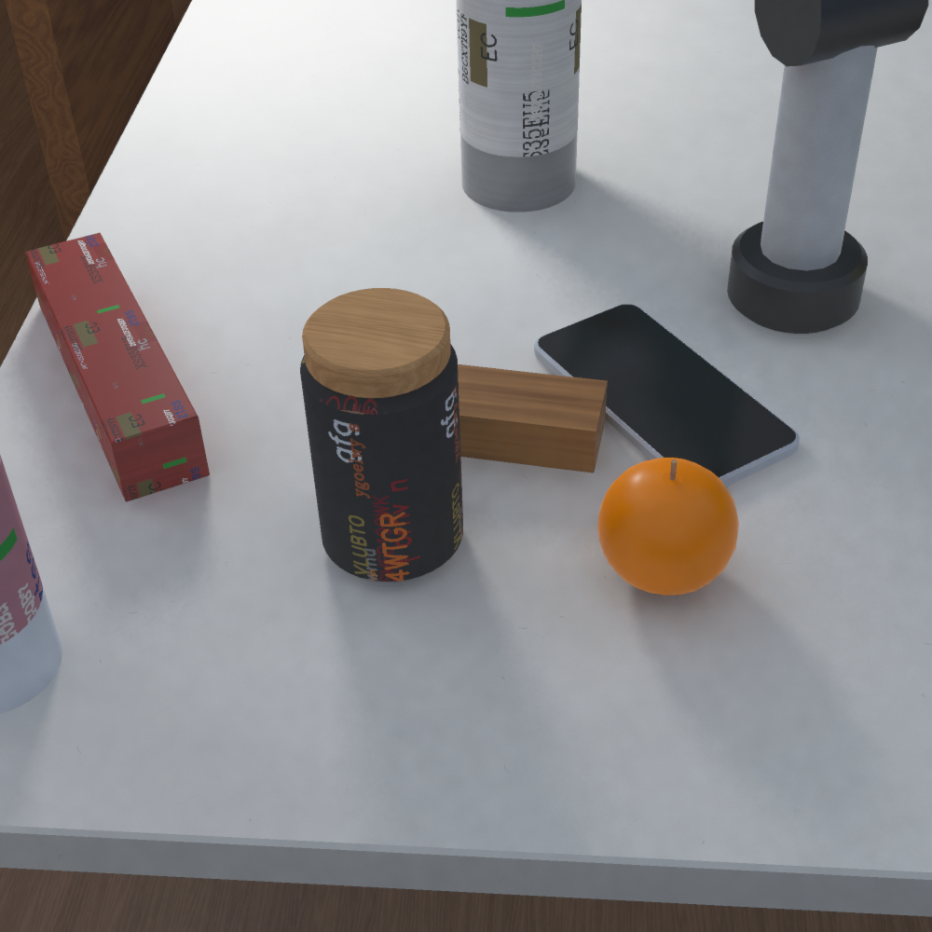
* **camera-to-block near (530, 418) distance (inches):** 27.9
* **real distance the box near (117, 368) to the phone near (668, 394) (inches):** 11.4
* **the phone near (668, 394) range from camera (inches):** 29.6
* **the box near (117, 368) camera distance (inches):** 28.7
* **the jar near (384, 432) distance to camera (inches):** 23.5
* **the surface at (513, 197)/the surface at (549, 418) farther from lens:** surface at (513, 197)
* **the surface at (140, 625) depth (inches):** 25.5
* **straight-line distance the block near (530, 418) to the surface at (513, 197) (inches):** 9.5
